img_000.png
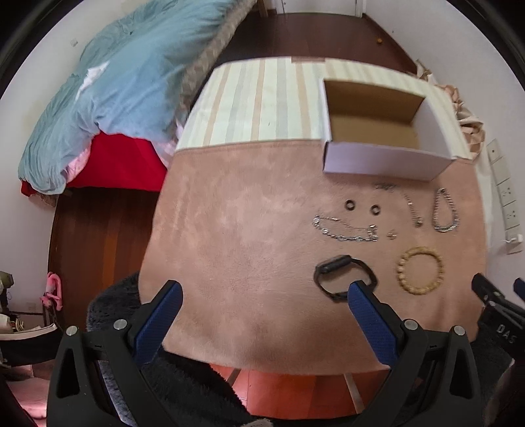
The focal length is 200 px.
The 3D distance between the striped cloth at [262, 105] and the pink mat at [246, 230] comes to 223 mm.
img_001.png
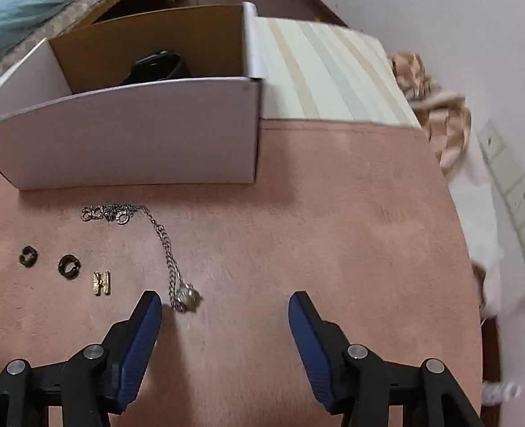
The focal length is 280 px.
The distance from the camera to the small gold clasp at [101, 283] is 124 mm.
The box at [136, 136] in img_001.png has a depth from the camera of 125 mm.
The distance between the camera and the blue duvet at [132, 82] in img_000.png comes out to 257 mm.
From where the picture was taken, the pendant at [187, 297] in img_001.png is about 125 mm away.
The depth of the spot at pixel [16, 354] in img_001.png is 94 mm.
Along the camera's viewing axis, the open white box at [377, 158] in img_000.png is 209 mm out.
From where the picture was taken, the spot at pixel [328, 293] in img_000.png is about 217 mm away.
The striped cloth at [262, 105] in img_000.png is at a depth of 312 mm.
